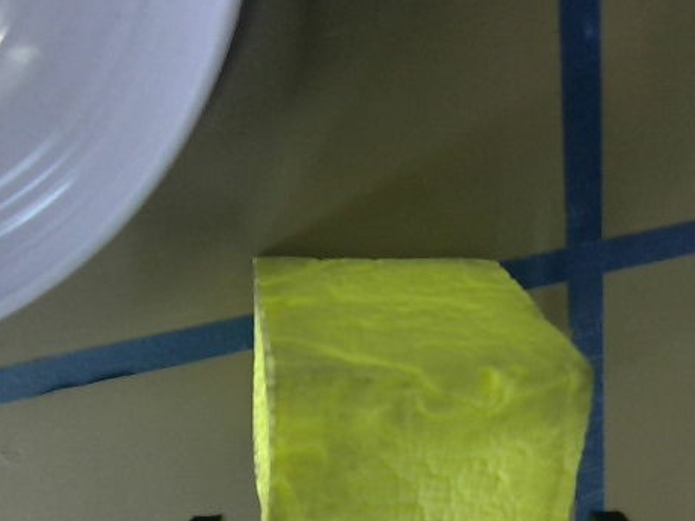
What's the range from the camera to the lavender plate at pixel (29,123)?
14.7 centimetres
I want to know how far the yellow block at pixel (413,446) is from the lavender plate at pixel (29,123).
10.3 centimetres
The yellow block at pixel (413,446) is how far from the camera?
12.7 centimetres
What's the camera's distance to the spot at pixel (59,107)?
14.6 centimetres
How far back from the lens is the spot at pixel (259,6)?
15.1 centimetres
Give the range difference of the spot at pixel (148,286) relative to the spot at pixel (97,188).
3.0 centimetres
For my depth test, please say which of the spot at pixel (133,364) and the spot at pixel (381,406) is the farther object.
the spot at pixel (133,364)
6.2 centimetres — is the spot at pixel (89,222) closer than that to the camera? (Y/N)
N
